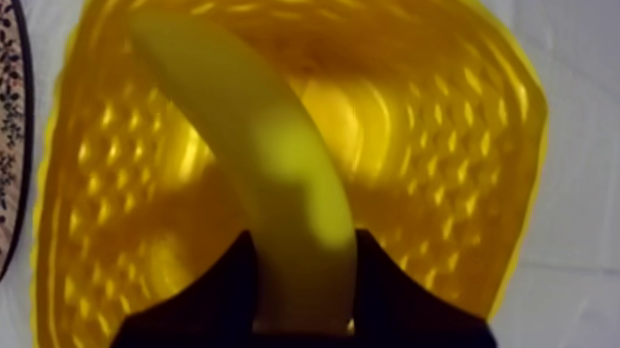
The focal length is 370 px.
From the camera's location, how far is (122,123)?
0.145 meters

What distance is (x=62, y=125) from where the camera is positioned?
0.102 metres

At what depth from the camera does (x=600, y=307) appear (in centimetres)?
30.3

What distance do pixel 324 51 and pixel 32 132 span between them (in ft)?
0.619

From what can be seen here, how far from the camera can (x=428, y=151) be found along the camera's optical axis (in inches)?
7.95

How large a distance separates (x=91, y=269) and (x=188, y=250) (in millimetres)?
73

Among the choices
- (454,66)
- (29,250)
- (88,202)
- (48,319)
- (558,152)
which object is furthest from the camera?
(558,152)

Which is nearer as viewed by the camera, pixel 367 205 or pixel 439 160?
pixel 439 160

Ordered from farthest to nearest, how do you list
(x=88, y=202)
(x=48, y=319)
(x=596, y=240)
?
(x=596, y=240) > (x=88, y=202) > (x=48, y=319)

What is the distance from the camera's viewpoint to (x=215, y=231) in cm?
21.3

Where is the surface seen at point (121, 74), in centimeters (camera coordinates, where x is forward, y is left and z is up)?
(13.0, 7.5, 3.9)

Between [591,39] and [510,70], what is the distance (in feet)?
0.752

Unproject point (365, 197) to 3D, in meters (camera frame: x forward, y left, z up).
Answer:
(0.228, -0.034, -0.015)

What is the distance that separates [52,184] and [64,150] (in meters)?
0.013

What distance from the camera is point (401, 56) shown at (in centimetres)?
18.2

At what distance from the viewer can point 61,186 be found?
110 millimetres

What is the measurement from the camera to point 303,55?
0.672 ft

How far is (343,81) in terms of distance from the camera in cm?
21.5

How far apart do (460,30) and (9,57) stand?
0.251 meters

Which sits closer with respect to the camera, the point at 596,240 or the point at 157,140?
the point at 157,140

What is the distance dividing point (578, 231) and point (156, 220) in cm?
34.6

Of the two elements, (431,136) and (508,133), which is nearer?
(508,133)

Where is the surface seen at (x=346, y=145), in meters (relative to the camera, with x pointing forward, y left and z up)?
(0.222, -0.022, 0.017)
